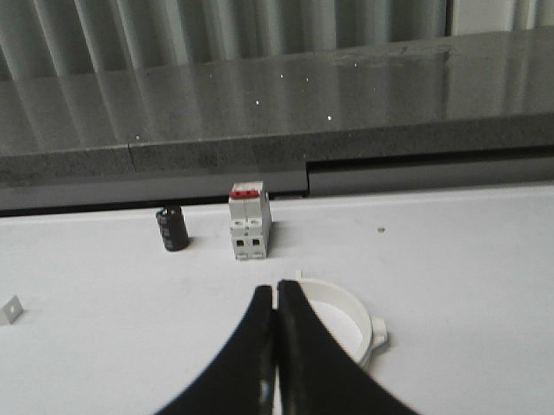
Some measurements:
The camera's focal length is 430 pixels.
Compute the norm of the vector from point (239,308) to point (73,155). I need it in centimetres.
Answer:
33 centimeters
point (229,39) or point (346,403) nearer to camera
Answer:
point (346,403)
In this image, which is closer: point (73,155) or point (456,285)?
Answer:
point (456,285)
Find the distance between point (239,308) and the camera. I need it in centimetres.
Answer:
41 centimeters
